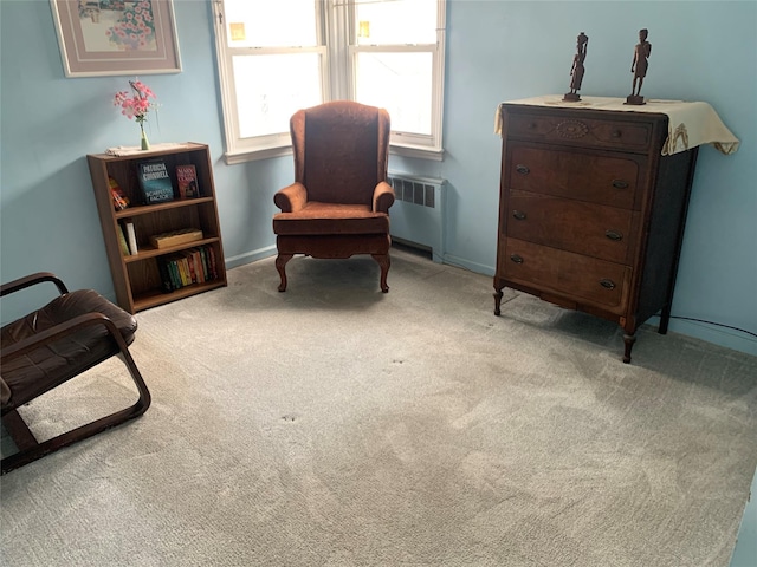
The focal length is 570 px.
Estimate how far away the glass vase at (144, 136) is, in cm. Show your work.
Endpoints: (143, 121), (144, 150)
Real size ≈ 16.7 cm
Size in the image = sqrt((144 - 143)^2 + (150 - 121)^2) = 29 px
Distance = focal length * real size / size in the image = 570 * 16.7 / 29 = 328.2 cm
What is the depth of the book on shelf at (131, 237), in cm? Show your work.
Endpoints: (127, 219), (134, 255)
Real size ≈ 21.5 cm
Size in the image = sqrt((134 - 127)^2 + (255 - 219)^2) = 37 px
Distance = focal length * real size / size in the image = 570 * 21.5 / 37 = 331.2 cm
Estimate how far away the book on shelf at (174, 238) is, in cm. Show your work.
Endpoints: (151, 243), (202, 232)
Real size ≈ 32.5 cm
Size in the image = sqrt((202 - 151)^2 + (243 - 232)^2) = 52 px
Distance = focal length * real size / size in the image = 570 * 32.5 / 52 = 356.2 cm
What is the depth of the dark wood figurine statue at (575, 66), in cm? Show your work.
Endpoints: (582, 31), (571, 101)
Real size ≈ 34.1 cm
Size in the image = sqrt((582 - 571)^2 + (101 - 31)^2) = 71 px
Distance = focal length * real size / size in the image = 570 * 34.1 / 71 = 273.8 cm
